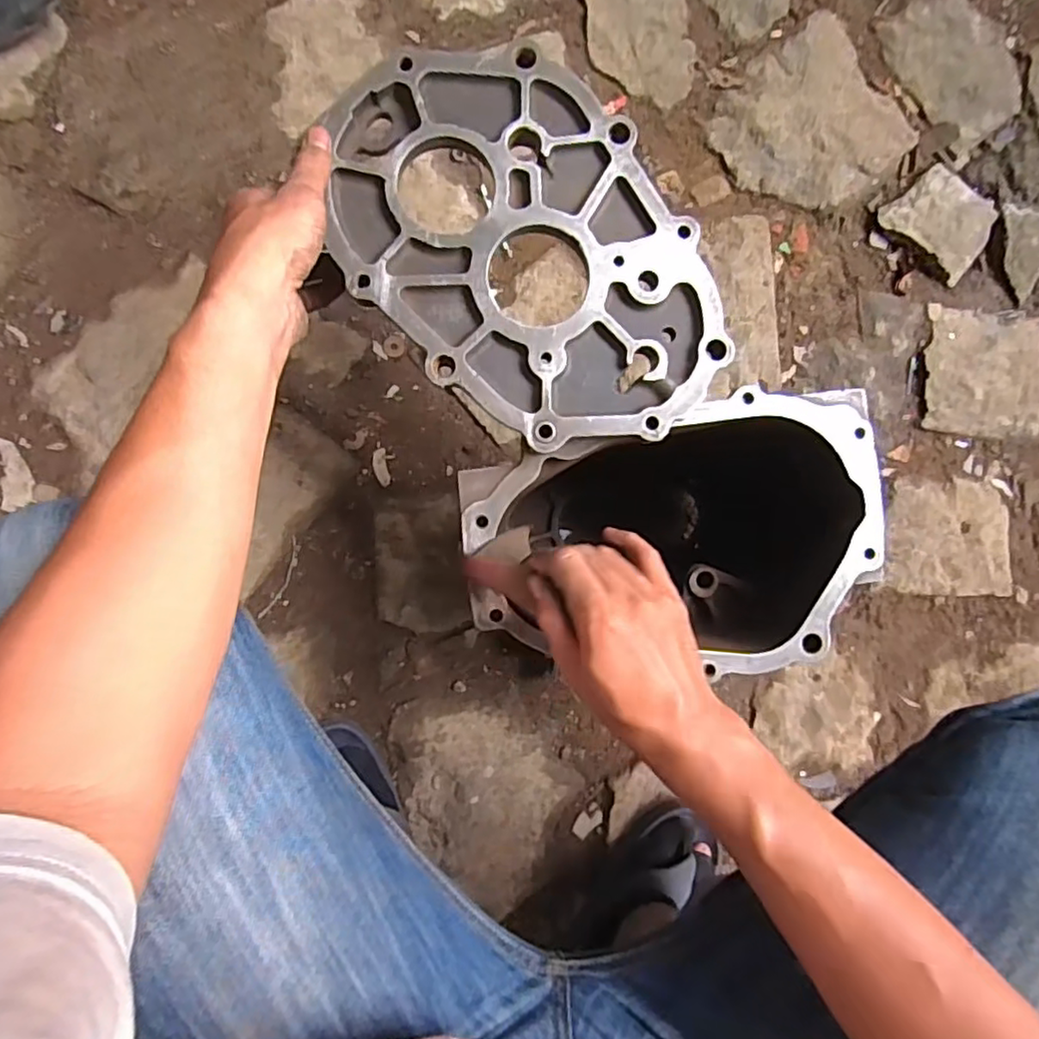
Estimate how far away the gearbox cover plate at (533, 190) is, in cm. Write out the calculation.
Edges: (363, 75), (682, 417)
True span ~ 28.4 cm
Apparent span = sqrt((682 - 363)**2 + (417 - 75)**2) = 468 px
Focal length ~ 640 px
Distance = focal length * true span / apparent span = 640 * 28.4 / 468 = 38.8 cm
